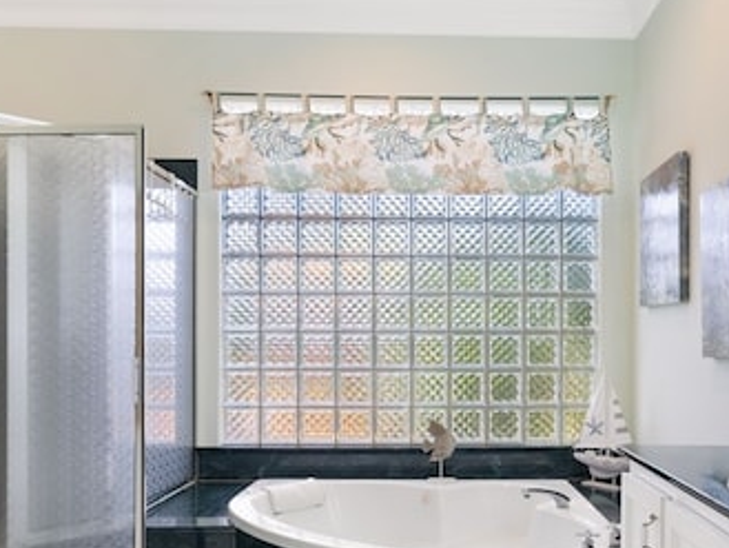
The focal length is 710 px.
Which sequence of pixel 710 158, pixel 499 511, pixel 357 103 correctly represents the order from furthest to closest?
1. pixel 357 103
2. pixel 499 511
3. pixel 710 158

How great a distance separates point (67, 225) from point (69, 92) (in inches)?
45.3

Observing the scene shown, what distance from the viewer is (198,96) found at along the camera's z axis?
3.54 meters

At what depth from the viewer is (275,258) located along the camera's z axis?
349 cm

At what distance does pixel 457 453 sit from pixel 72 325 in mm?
1685

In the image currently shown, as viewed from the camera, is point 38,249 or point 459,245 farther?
point 459,245

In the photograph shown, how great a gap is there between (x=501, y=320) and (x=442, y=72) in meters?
1.19

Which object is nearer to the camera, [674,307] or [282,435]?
[674,307]

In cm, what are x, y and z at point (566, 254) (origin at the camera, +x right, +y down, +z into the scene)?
(98, -10, 337)

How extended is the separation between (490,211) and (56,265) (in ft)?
6.07

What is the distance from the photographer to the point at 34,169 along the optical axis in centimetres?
273

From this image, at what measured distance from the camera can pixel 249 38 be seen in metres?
3.54

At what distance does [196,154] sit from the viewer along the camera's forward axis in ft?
11.5

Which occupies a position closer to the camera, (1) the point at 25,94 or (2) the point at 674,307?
(2) the point at 674,307

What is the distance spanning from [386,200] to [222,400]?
1.22m

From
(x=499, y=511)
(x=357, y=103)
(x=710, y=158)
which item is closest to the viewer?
(x=710, y=158)

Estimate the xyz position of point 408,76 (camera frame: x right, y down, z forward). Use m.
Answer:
(0.22, -0.91, 3.43)

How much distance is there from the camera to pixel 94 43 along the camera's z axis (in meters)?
3.61

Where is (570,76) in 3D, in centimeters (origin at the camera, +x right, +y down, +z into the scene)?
(98, -92, 337)

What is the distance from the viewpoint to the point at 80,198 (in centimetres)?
271

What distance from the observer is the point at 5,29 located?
3657 mm

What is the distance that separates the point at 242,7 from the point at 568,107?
156 centimetres

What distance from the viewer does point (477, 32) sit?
341 centimetres
